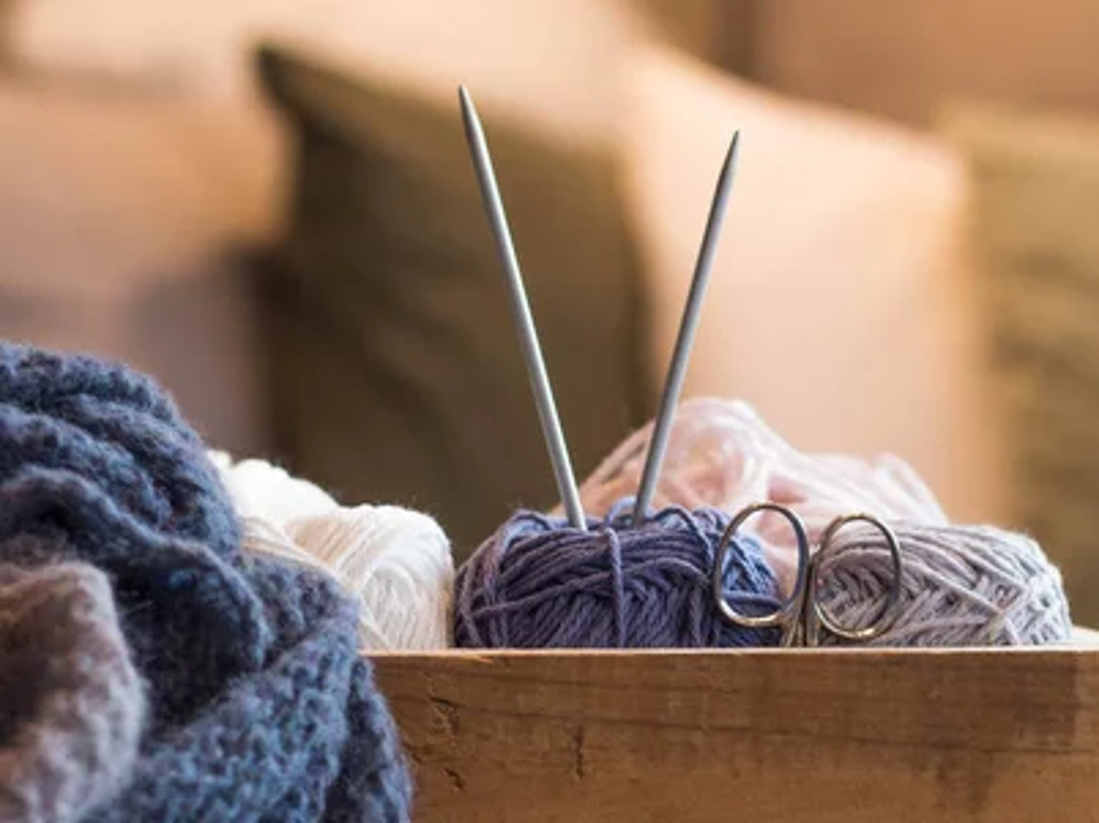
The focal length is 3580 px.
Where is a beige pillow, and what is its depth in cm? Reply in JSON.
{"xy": [818, 274], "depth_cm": 229.5}
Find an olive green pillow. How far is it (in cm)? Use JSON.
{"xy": [441, 302], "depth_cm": 224.7}
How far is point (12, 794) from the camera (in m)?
1.139
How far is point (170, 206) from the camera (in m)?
2.246
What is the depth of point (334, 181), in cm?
222.8
